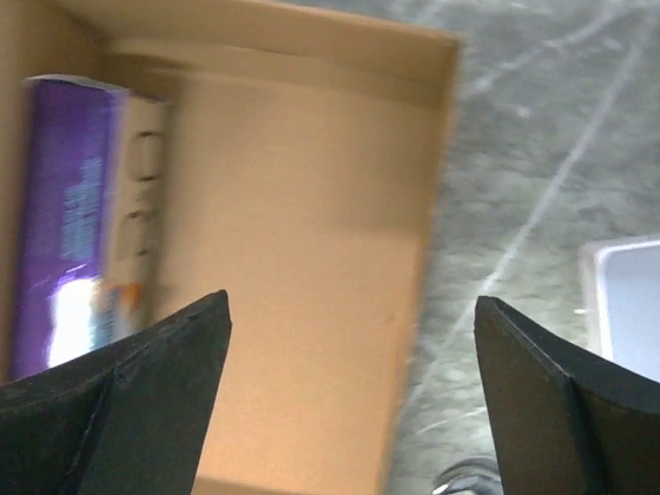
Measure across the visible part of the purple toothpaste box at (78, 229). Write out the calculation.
Actual size ≈ 5.9 cm
Endpoints: (22, 226), (154, 234)
Size in the image = √((154 − 22)² + (234 − 226)²) = 132 px
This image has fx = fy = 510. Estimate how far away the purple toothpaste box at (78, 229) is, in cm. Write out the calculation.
Depth = focal length × actual size ÷ size in the image = 510 × 5.9 ÷ 132 = 22.8 cm
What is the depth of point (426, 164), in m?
0.262
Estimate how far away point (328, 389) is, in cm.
27.7
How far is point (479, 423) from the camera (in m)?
0.277
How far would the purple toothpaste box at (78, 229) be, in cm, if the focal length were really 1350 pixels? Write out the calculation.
Depth = focal length × actual size ÷ size in the image = 1350 × 5.9 ÷ 132 = 60.3 cm
